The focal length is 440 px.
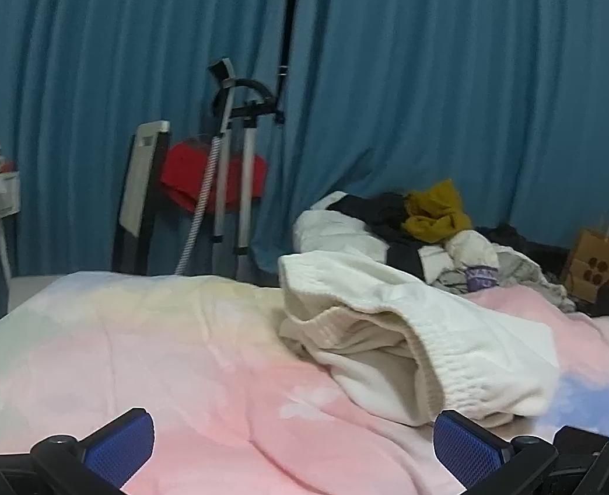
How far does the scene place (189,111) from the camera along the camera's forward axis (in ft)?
5.268

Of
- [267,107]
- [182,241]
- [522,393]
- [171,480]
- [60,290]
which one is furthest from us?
[182,241]

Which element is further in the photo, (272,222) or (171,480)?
(272,222)

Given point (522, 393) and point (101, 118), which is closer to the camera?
point (522, 393)

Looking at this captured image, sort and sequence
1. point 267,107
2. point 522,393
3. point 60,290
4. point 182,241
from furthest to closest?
point 182,241 → point 267,107 → point 60,290 → point 522,393

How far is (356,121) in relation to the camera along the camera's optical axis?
1.649 m

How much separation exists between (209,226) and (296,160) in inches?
16.37

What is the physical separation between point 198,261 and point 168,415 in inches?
51.41

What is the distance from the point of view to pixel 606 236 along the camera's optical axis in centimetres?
165.5

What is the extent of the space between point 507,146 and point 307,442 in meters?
1.728

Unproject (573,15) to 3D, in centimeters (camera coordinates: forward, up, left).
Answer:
(153.7, 113.0, -123.5)

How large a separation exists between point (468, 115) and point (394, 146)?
0.357m

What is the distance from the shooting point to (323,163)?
5.501ft

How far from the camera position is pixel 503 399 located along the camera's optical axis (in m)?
0.369

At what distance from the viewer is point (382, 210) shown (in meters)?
1.484

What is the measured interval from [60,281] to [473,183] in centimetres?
160.7

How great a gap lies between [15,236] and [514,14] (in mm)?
2355

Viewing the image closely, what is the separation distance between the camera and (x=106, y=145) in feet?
5.222

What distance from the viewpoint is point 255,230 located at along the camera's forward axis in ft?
5.505

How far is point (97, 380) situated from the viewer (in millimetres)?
397

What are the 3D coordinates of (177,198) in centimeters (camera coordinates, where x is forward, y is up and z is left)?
(157.8, 18.9, 46.9)

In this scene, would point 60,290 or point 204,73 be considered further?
point 204,73

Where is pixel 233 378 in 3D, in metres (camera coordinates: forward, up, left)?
(0.447, -0.139, 0.076)
